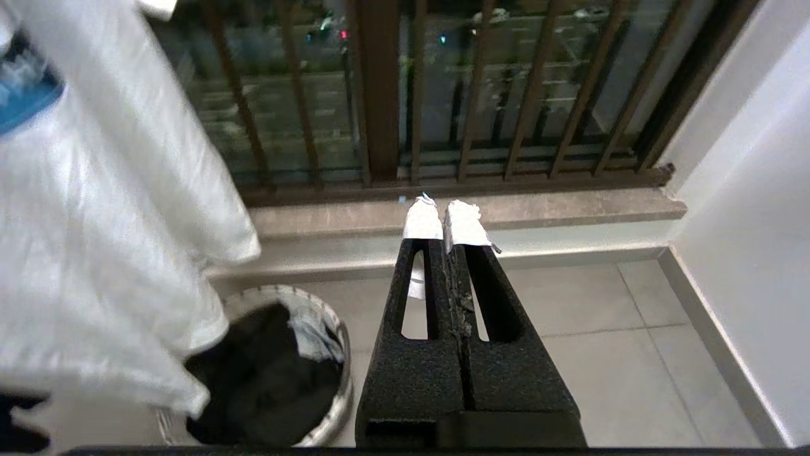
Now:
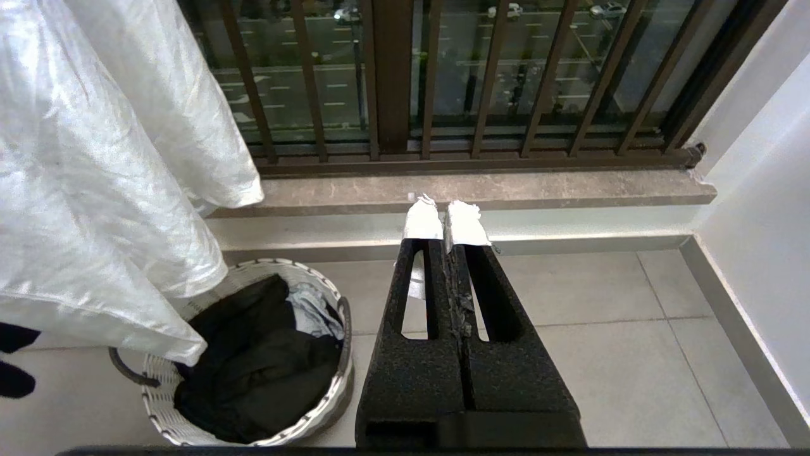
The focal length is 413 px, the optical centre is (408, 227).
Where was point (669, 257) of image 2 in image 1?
[648, 268]
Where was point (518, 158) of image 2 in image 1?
[503, 180]
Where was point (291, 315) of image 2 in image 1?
[293, 338]
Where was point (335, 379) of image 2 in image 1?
[336, 398]
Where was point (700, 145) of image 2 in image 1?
[670, 165]
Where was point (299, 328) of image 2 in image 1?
[300, 350]
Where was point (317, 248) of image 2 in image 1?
[315, 272]
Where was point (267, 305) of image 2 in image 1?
[270, 331]
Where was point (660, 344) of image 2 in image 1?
[640, 351]
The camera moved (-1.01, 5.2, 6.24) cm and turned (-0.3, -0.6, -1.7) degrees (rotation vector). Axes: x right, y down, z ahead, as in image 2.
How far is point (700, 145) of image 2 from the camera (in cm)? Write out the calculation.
Match in image 1: (670, 165)
Lens distortion: small
Without the rotation = (670, 165) rotated by (0.3, 0.6, 1.7) degrees = (678, 170)
Disparity in y = 170 - 145 = 25 px
Pixels from centre = 170 - 227 = -57 px
Depth = (focal length * move down - pixels from centre * move ahead) / disparity = (413 * 5.2 - (-57) * 6.24) / 25 = (2147.6 - (-355.68)) / 25 = 2503.28 / 25 = 100.1 cm
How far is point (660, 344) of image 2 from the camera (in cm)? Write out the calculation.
Match in image 1: (640, 351)
Lens distortion: small
Without the rotation = (640, 351) rotated by (0.3, 0.6, 1.7) degrees = (642, 356)
Disparity in x = 642 - 660 = -18 px
Pixels from centre = 642 - 408 = 234 px
Depth = (focal length * move right - pixels from centre * move ahead) / disparity = (413 * (-1.01) - 234 * 6.24) / (-18) = (-417.13 - 1460.16) / (-18) = -1877.29 / (-18) = 104.3 cm
